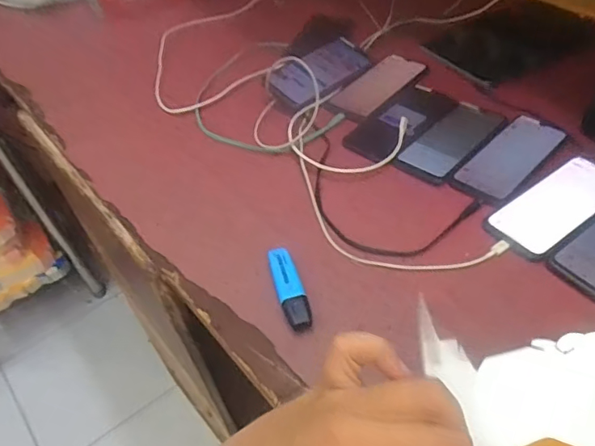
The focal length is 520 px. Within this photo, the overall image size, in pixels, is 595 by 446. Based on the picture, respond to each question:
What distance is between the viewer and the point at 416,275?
1.735ft

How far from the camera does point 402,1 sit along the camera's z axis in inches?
33.90

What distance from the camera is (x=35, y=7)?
1061 mm

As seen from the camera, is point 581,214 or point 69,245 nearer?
point 581,214

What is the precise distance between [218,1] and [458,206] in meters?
0.760

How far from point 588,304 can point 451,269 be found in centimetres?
13.4

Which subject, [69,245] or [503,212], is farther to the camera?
[69,245]

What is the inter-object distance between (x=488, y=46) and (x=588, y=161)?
0.455 meters

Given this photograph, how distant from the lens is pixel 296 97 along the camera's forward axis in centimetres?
76.0

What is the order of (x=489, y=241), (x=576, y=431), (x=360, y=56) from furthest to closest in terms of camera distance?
(x=360, y=56), (x=489, y=241), (x=576, y=431)

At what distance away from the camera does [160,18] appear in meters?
1.051

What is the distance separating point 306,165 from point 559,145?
313mm

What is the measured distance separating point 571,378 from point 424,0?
62.6 cm

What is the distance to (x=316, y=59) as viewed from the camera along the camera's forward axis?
78.9cm

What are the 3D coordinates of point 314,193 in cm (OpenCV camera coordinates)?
(2.3, -3.3, 63.5)

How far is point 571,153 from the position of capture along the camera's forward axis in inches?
24.25

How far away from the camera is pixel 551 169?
23.65 inches

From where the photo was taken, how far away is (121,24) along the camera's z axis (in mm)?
1024

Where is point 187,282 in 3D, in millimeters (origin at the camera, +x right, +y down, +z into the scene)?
(-113, 65, 556)

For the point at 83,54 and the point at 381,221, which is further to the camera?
the point at 83,54

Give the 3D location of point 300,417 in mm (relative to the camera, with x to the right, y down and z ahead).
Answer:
(2, 93, 241)

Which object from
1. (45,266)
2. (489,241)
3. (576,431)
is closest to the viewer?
(576,431)

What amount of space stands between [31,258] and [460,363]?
1285 millimetres
